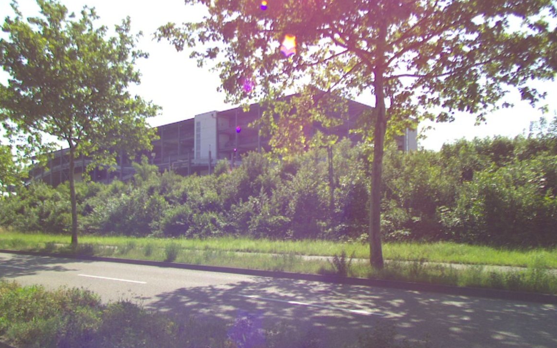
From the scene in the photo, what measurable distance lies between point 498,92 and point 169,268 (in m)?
10.6

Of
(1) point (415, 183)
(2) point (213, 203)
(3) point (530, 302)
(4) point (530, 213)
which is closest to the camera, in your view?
(3) point (530, 302)

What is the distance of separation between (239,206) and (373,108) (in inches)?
711

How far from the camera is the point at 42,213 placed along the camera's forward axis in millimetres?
51431

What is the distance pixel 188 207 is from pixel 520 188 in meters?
23.1

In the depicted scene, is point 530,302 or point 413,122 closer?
point 530,302

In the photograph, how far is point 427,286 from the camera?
10.2m

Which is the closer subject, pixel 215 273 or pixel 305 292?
pixel 305 292

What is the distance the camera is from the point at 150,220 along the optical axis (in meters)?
36.7

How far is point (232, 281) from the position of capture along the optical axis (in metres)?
11.6

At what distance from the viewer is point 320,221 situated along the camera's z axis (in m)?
27.0

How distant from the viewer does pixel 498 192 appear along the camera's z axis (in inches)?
860

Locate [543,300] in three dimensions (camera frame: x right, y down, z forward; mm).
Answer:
(4640, 2200, 9082)

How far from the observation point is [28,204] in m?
59.7

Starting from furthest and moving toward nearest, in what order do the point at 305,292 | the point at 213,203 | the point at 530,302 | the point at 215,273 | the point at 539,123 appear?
the point at 213,203 → the point at 539,123 → the point at 215,273 → the point at 305,292 → the point at 530,302

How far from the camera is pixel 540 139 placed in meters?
26.5

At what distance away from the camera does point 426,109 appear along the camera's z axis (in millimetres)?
15352

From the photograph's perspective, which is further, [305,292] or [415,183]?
[415,183]

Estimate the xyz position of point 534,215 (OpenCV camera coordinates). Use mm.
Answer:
(10188, 1674, 20893)

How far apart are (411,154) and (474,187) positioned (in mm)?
11288

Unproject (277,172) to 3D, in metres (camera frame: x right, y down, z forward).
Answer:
(-0.15, -0.07, 36.53)

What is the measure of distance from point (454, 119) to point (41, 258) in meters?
16.5

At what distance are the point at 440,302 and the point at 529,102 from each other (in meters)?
6.77
